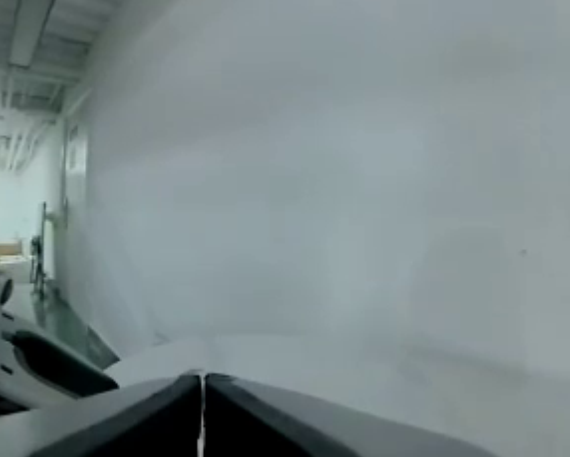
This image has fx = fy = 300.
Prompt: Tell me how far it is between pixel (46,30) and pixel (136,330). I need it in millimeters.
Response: 2562 millimeters

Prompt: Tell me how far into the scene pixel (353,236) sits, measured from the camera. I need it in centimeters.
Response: 71.6 centimeters

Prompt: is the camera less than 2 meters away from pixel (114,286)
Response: yes

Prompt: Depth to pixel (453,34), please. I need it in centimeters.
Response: 54.7 centimeters

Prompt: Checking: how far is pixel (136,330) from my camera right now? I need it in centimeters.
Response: 142.1 centimeters

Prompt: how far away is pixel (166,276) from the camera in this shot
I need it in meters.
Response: 1.223 meters

